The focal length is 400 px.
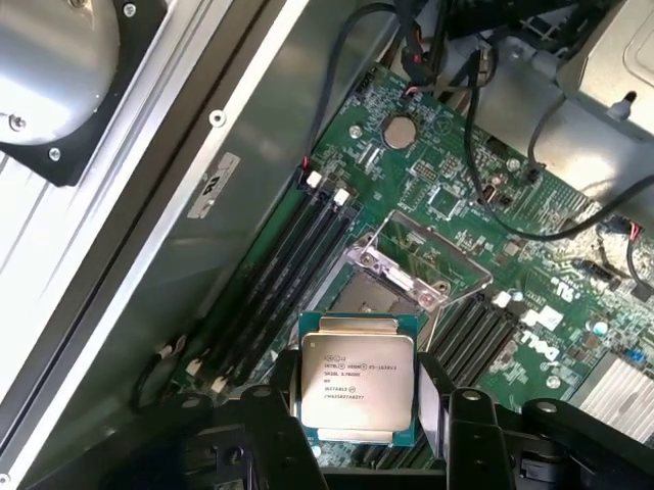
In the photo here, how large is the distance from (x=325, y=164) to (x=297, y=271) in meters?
0.073

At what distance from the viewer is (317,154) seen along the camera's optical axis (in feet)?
0.879

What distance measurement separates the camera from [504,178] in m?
0.254

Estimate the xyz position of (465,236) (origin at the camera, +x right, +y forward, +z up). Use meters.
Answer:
(0.090, 0.260, 0.009)

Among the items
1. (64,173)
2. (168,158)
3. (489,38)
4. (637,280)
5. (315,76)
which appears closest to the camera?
(168,158)

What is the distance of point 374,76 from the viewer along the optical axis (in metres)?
0.258

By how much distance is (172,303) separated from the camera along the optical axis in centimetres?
21.3

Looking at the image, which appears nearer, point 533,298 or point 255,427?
point 255,427

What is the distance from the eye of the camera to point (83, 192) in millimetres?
314

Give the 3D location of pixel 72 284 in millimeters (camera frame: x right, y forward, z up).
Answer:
(-79, 124, -11)

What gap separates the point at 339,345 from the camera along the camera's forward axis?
0.452 feet

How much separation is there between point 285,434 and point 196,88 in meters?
0.096

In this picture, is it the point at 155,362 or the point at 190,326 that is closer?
the point at 155,362

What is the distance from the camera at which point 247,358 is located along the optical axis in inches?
11.04

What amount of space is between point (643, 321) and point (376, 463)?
0.196 metres

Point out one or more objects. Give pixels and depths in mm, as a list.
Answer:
- cpu (357,381): 136 mm
- socket (393,274): 257 mm

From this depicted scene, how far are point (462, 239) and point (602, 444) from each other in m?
0.187

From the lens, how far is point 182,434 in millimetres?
89
